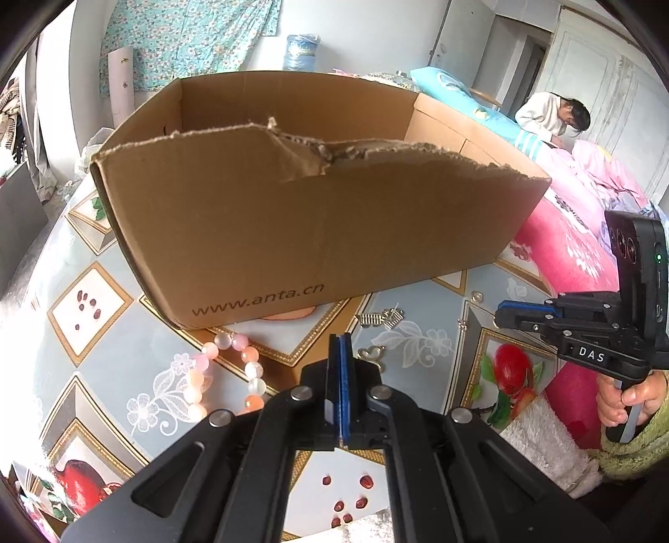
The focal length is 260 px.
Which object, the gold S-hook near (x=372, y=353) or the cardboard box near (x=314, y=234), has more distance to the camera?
The gold S-hook, it's more distant.

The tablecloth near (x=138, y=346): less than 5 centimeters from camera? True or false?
false

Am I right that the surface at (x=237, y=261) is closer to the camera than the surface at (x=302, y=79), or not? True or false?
true

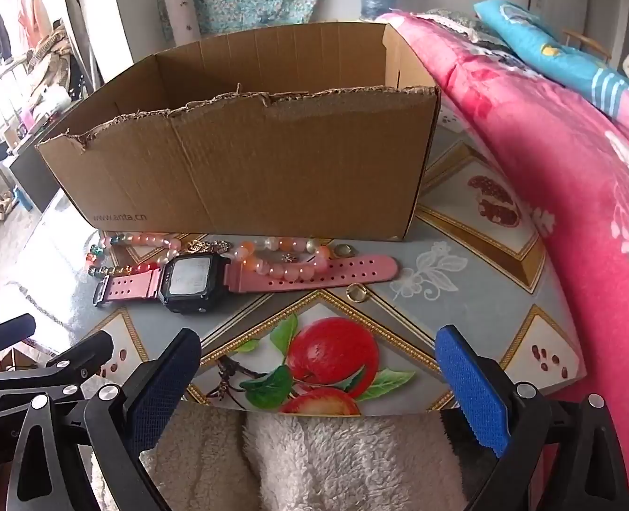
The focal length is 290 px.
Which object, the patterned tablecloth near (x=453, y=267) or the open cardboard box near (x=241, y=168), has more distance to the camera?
The patterned tablecloth, it's more distant.

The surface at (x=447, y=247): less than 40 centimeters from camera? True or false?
true

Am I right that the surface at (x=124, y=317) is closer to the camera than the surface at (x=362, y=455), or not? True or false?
false

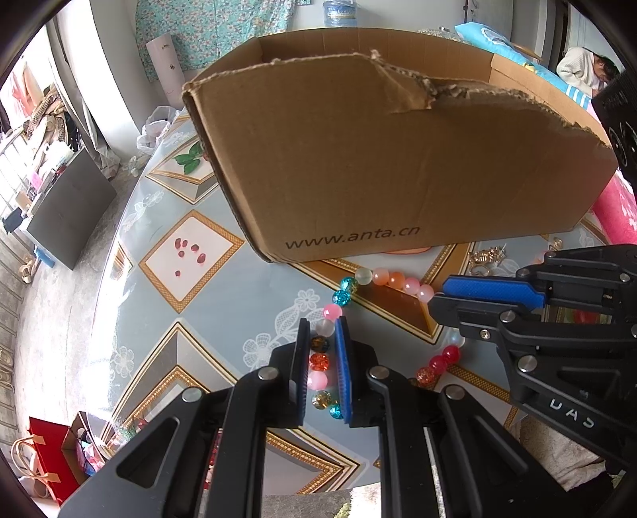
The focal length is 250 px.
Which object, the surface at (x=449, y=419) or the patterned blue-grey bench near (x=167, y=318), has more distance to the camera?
The patterned blue-grey bench near (x=167, y=318), it's more distant.

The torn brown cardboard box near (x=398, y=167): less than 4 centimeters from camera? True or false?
false

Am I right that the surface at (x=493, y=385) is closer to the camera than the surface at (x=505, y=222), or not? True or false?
true

